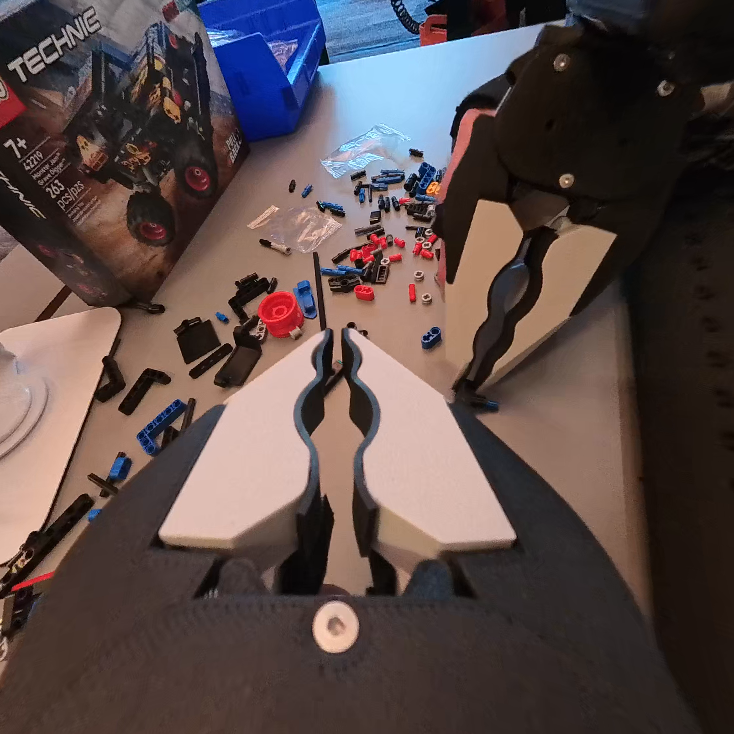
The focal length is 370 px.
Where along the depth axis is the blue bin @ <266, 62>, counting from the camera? around 16 inches
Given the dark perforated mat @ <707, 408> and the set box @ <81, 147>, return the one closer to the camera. the dark perforated mat
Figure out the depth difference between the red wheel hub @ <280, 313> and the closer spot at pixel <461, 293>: around 3 inches
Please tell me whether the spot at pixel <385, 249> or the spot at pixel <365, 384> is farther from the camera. the spot at pixel <385, 249>
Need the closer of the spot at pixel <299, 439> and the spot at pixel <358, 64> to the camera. the spot at pixel <299, 439>
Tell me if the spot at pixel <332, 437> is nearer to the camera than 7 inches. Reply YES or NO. NO
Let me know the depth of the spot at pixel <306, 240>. around 13 inches
